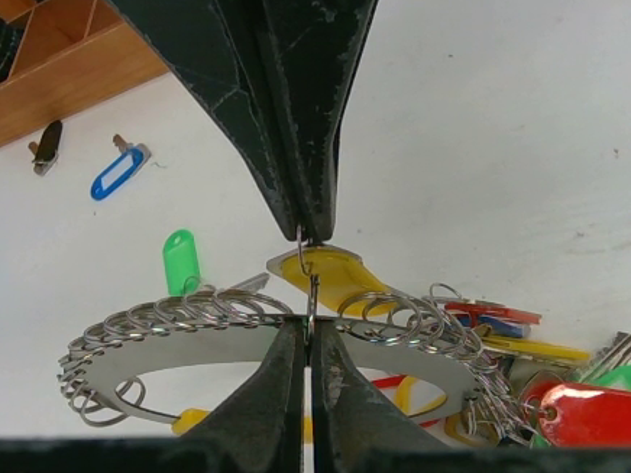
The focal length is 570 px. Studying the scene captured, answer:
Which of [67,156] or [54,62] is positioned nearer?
[54,62]

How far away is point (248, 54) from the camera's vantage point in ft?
0.29

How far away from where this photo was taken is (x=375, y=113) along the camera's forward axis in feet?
1.01

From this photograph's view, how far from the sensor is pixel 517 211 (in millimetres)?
243

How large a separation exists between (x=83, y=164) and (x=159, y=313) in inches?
12.58

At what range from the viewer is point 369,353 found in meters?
0.15

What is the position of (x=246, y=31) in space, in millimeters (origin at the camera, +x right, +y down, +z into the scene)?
(-10, -31, 86)

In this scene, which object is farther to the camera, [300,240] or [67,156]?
[67,156]

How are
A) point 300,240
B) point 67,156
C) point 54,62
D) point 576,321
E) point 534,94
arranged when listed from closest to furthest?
point 300,240 → point 576,321 → point 534,94 → point 54,62 → point 67,156

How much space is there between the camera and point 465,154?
0.884 ft

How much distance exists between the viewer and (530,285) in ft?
0.74

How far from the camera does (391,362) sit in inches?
6.11

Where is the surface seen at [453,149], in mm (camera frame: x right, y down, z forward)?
(67, -42, 274)

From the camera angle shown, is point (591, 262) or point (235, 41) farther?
point (591, 262)

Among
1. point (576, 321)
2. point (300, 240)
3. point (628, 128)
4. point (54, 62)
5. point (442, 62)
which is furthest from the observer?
point (54, 62)

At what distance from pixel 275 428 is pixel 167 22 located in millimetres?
60

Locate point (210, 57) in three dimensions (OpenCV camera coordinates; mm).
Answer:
(-16, -28, 88)

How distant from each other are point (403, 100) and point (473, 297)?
0.12m

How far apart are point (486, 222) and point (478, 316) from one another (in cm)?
6.3

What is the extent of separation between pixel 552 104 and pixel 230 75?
0.21 m

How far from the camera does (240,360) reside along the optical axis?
157 millimetres

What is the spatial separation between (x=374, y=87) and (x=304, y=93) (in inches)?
9.18

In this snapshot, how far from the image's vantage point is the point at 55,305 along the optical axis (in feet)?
1.20
